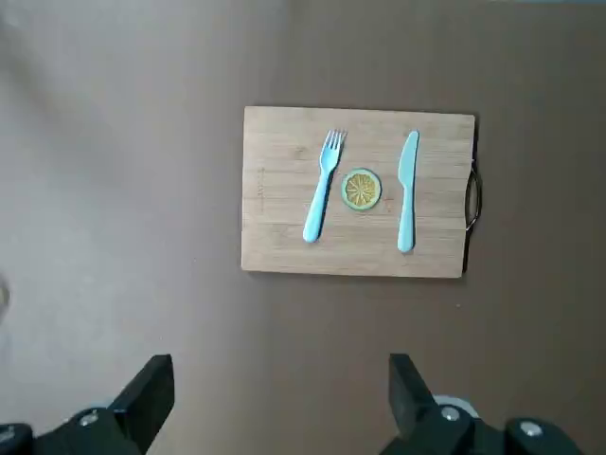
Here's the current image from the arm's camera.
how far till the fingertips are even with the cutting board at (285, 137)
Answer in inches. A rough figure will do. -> Approximately 16 in.
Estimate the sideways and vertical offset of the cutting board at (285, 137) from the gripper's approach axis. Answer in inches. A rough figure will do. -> Left: 1 in and up: 6 in.
